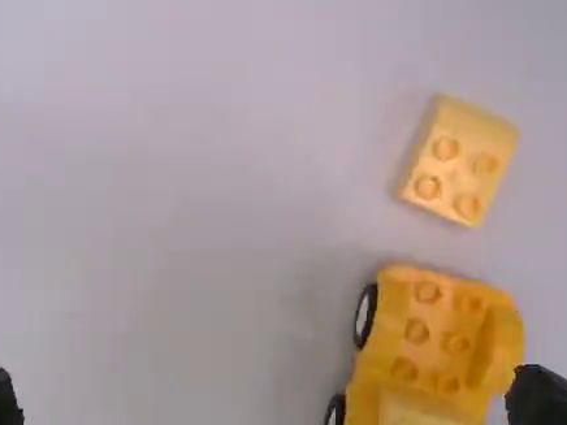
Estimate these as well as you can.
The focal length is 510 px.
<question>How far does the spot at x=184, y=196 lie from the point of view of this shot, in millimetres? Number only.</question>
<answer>217</answer>
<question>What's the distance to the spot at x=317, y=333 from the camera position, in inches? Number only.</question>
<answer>8.6</answer>
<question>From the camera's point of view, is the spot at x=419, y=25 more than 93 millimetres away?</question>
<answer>yep</answer>
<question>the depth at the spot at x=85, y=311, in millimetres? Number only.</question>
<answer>218</answer>
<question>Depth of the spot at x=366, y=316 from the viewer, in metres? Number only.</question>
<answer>0.195</answer>
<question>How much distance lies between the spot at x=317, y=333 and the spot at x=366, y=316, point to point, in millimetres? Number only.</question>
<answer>31</answer>
